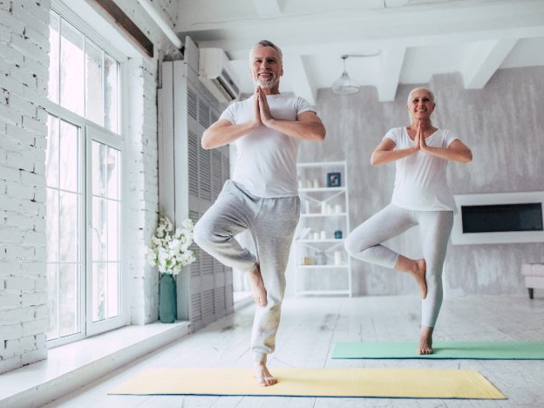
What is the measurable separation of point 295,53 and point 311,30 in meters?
0.34

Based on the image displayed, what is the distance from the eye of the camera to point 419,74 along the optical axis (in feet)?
24.4

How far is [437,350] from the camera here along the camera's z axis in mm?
3073

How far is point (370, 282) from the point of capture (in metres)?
7.56

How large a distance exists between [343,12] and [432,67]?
2674mm

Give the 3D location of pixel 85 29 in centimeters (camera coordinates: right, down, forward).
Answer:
(-128, -120, 368)

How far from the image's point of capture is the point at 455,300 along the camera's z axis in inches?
259

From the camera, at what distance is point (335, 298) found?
284 inches

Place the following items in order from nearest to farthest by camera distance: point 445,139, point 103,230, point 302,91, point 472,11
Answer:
point 445,139, point 103,230, point 472,11, point 302,91

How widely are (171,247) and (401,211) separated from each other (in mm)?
1884

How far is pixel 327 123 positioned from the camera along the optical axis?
7904 millimetres

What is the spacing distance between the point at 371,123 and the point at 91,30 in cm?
488

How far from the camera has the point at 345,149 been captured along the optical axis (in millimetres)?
7829

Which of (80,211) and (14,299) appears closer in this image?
(14,299)

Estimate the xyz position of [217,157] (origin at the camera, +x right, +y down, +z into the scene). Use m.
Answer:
(-0.57, -0.49, 5.60)

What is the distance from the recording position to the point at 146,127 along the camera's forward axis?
4.34m

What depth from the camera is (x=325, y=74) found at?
7322 mm

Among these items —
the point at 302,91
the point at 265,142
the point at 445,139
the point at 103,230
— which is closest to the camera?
the point at 265,142

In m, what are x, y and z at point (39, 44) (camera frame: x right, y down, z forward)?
(-1.23, -0.84, 2.85)

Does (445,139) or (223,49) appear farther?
(223,49)

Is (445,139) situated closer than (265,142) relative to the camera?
No

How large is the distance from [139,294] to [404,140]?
2279mm

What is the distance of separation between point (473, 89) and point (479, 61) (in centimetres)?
109
